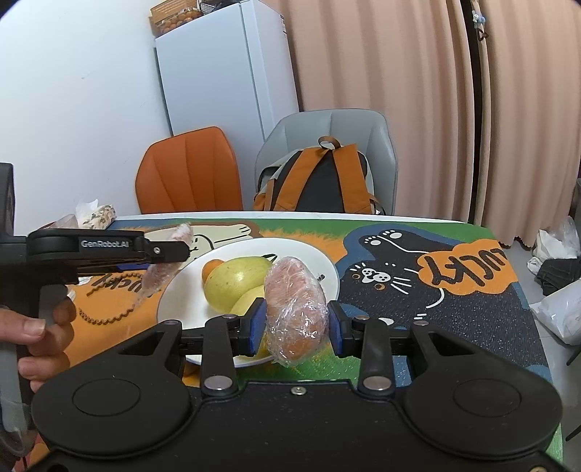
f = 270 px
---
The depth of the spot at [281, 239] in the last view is 14.2 in.
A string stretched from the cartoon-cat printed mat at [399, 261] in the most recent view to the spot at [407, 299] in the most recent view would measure 2.9 in.
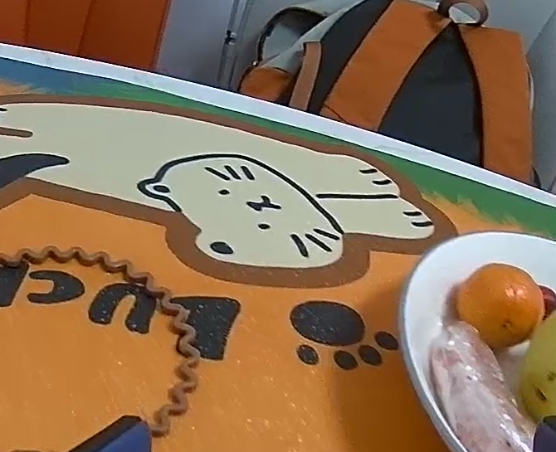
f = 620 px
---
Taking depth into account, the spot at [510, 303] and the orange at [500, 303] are 0.2 in apart.
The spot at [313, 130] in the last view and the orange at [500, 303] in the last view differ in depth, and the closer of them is the orange at [500, 303] in the last view.
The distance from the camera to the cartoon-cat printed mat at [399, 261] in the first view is 13.7 in.
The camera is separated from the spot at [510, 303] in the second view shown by 10.8 in.
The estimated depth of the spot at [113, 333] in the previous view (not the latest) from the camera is 11.4 in.
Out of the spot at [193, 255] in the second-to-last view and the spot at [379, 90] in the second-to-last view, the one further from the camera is the spot at [379, 90] in the second-to-last view.
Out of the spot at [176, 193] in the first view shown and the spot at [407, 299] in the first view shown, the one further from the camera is the spot at [176, 193] in the first view shown.
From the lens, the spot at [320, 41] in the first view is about 45.9 in away.
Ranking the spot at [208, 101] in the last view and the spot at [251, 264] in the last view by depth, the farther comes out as the spot at [208, 101] in the last view.
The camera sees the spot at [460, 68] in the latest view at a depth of 27.9 in.
